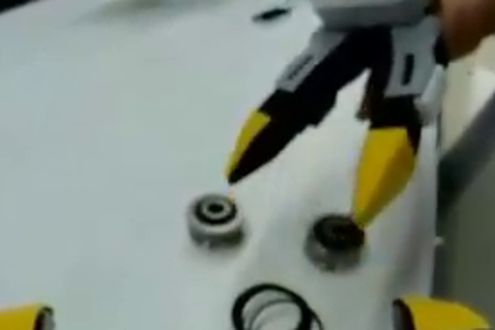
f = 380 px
Input: How far does the small metal wheel at <216, 225> lie from the point of view of this shot? (in cm)
Output: 25.3
Input: How wide is the small metal wheel at <216, 225>, for grasping purposes? (in cm)
Output: 3.8
